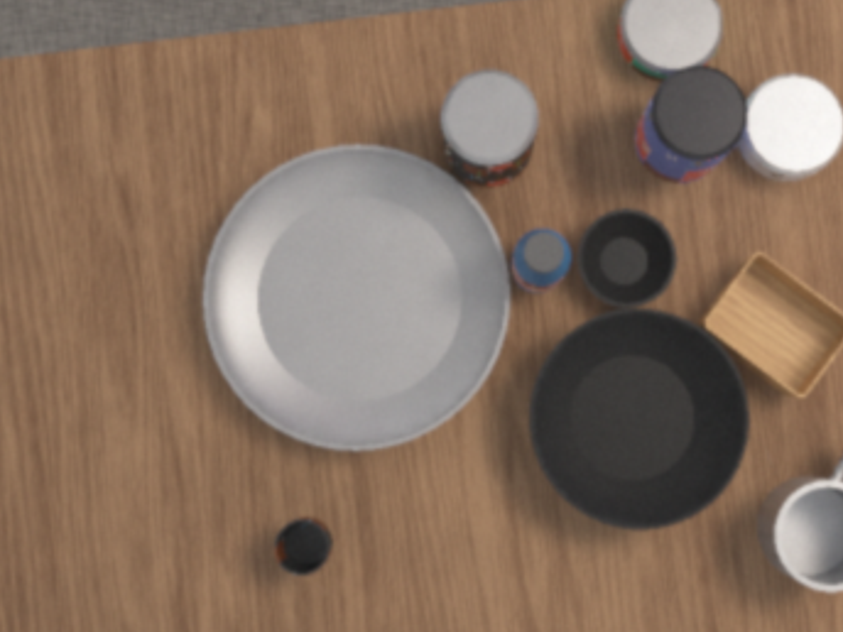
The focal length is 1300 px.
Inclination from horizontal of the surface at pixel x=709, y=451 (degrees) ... 46
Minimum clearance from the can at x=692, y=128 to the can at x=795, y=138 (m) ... 0.011
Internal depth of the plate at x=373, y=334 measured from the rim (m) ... 0.023
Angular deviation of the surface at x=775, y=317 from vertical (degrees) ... 90
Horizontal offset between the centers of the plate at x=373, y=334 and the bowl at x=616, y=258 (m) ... 0.222
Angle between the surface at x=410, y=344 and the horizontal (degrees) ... 0
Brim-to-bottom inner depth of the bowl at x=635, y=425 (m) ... 0.048
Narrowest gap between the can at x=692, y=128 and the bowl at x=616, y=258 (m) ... 0.035
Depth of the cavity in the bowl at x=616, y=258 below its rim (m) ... 0.022
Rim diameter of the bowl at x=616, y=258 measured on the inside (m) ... 0.074
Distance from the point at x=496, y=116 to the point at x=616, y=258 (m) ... 0.175
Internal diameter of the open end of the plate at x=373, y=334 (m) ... 0.242
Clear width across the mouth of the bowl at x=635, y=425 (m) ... 0.168
